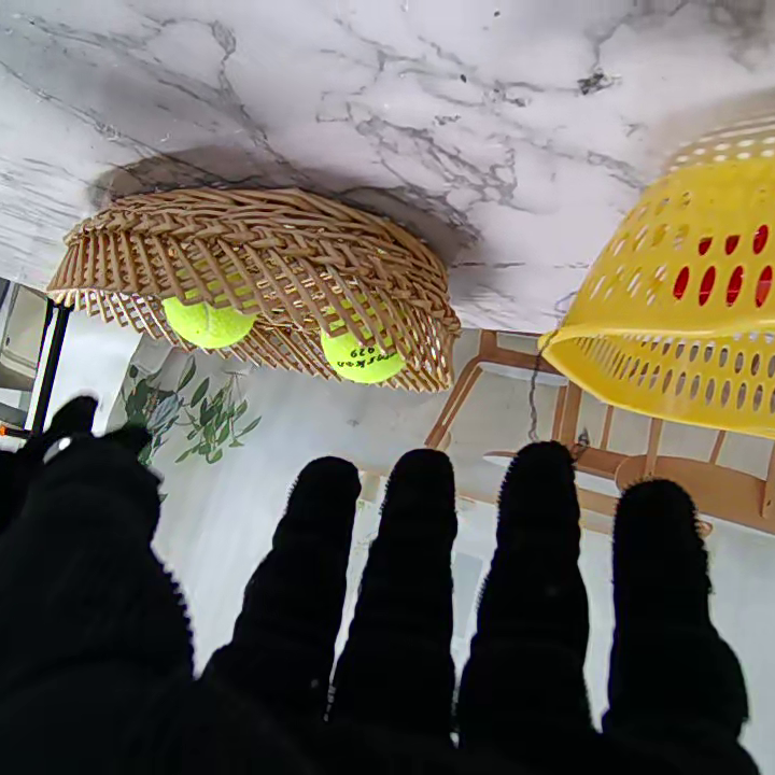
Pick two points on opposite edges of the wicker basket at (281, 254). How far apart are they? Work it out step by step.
Actual size ≈ 24.7 cm
Opposite edges: (69, 234), (454, 313)
Apparent size = √((454 - 69)² + (313 - 234)²) = 393 px
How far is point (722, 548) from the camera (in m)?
0.621
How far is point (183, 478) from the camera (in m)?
0.993
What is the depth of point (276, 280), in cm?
27.9
